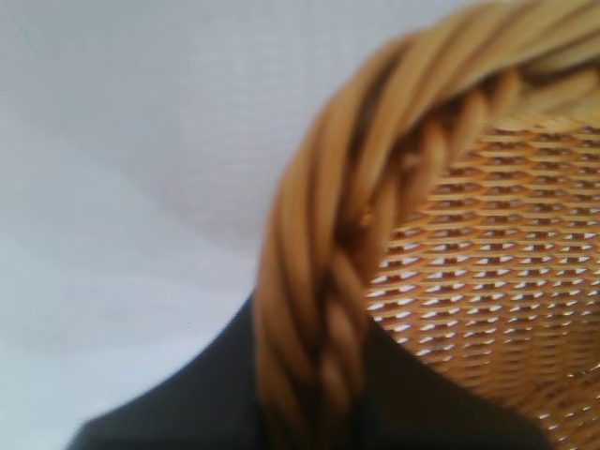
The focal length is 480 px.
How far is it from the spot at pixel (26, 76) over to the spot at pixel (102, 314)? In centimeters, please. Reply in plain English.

They're about 9.4 centimeters apart.

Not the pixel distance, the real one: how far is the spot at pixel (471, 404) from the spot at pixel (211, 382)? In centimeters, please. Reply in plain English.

That's roughly 3.7 centimeters.

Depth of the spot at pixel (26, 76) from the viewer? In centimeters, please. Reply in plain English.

Its depth is about 16.8 centimeters.

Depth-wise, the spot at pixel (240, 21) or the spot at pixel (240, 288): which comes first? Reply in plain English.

It looks like the spot at pixel (240, 21) is nearer.

